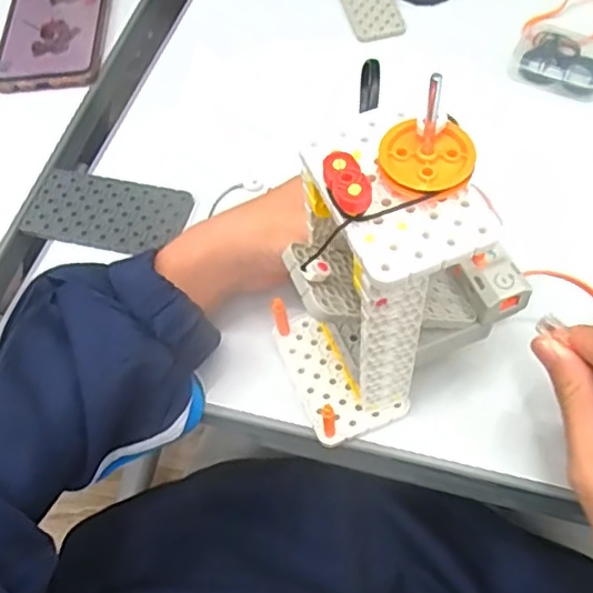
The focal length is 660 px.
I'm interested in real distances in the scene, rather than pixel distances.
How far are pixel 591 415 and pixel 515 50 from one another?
0.29 m

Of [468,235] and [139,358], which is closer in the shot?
[468,235]

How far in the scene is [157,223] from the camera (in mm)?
414

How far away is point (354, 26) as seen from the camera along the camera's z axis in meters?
0.49

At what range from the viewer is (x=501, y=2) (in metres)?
0.49

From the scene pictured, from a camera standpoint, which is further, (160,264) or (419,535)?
(419,535)

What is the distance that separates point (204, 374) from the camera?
35.9cm

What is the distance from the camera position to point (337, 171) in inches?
9.02

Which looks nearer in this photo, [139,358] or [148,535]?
[139,358]

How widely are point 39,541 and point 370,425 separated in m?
0.17

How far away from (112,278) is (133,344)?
0.04 meters

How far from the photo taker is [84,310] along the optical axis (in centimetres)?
30.8

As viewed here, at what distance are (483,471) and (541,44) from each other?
304 mm

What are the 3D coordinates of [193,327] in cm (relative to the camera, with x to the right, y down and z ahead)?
(-4.9, 1.5, 31.9)

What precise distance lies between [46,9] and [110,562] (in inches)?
16.14

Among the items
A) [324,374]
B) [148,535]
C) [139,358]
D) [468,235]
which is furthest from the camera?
[148,535]

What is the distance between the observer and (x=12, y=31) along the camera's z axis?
507 millimetres

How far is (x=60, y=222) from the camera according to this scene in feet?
1.37

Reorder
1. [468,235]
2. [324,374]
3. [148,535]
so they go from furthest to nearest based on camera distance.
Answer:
[148,535] > [324,374] > [468,235]

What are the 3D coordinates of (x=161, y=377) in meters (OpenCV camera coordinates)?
(-0.063, 0.038, 0.314)

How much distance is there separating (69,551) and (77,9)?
40.1cm

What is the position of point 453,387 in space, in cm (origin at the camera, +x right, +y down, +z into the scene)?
(8.4, 4.8, 34.6)

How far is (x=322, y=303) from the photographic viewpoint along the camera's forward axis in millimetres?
251
